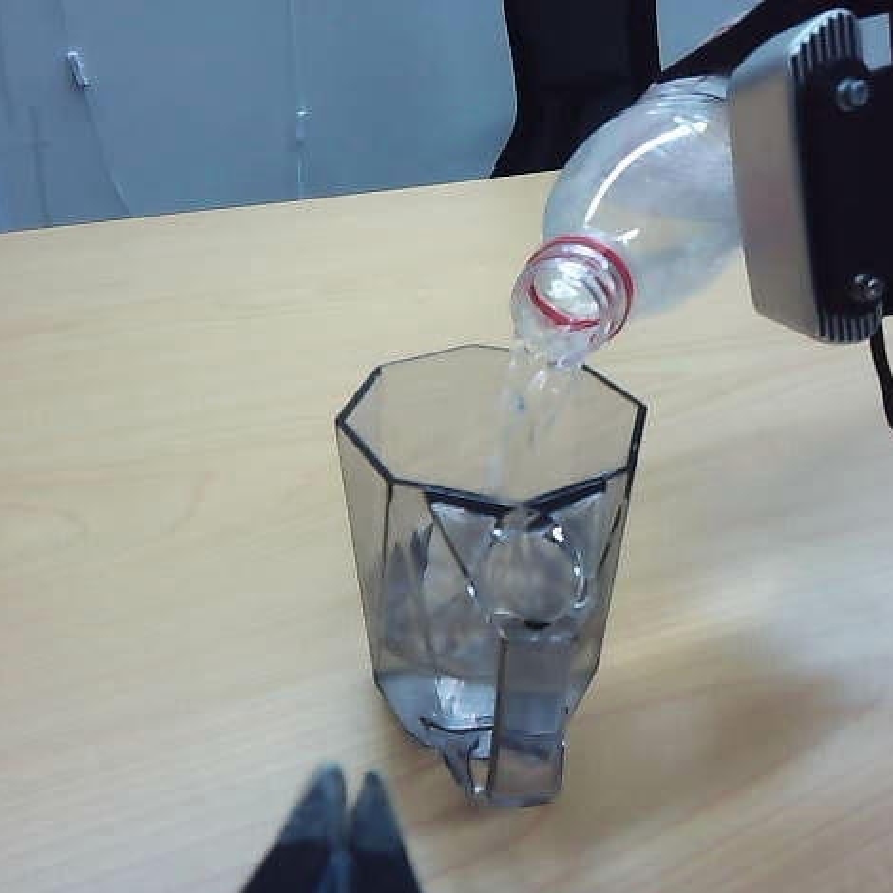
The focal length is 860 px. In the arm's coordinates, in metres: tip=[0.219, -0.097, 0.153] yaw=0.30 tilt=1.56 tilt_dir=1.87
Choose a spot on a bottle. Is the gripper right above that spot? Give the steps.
Bottle: pixel (639, 209)
Spot straight below the gripper: below the picture
Gap right in the picture: about 0.067 m
Gap up in the picture: about 0.185 m
Picture right, in the arm's axes = (cos(yaw), sin(yaw)) = (cos(0.30), sin(0.30)) = (0.955, 0.296)
Picture up, in the arm's axes = (-sin(yaw), cos(yaw)) = (-0.296, 0.955)
Move = gap right * picture right + gap up * picture up = 0.067 * (0.955, 0.296) + 0.185 * (-0.296, 0.955) = (0.009, 0.197) m
Target = tip + move = (0.219, -0.097) + (0.009, 0.197) = (0.228, 0.100) m
Length of the move = sqrt(0.009^2 + 0.197^2) = 0.197 m
Lined up (within 0.02 m)? 0.197 >= 0.02, so no
